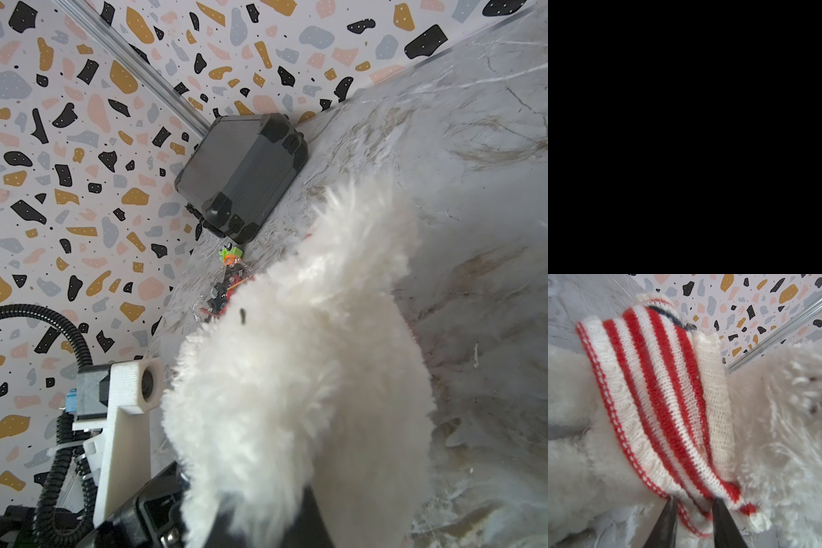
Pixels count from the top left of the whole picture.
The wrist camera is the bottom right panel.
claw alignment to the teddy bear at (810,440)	5.2cm right, 4.9cm up.
